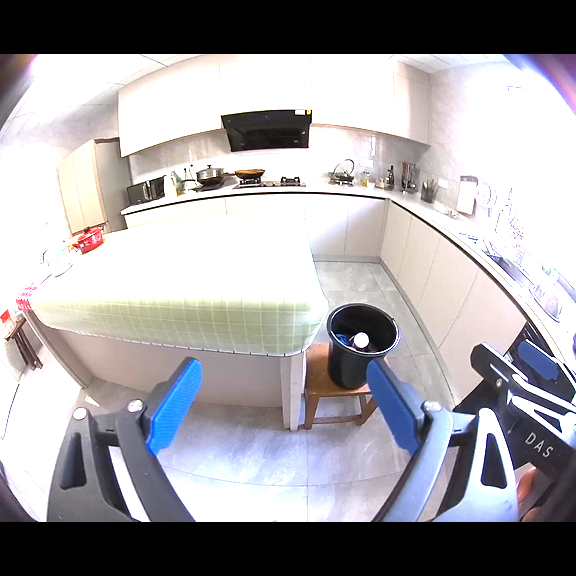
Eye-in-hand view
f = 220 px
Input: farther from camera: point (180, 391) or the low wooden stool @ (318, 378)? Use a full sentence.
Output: Checking point (180, 391) against the low wooden stool @ (318, 378), the farther from the camera turns out to be the low wooden stool @ (318, 378).
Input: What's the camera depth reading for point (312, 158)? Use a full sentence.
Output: The camera sees point (312, 158) at a depth of 208.9 centimetres.
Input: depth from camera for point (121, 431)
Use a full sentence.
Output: The distance from the camera to point (121, 431) comes out to 5.6 centimetres.
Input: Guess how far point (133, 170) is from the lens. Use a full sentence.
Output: The depth of point (133, 170) is 205.5 centimetres.
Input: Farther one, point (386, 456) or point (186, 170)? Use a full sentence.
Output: Measured from the camera, the farther of point (386, 456) and point (186, 170) is point (186, 170).
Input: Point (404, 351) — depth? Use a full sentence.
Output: In this image, the depth of point (404, 351) is roughly 133.7 centimetres.
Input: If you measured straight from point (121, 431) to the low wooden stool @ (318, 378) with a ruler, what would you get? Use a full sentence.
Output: The distance from point (121, 431) to the low wooden stool @ (318, 378) is 79.4 centimetres.
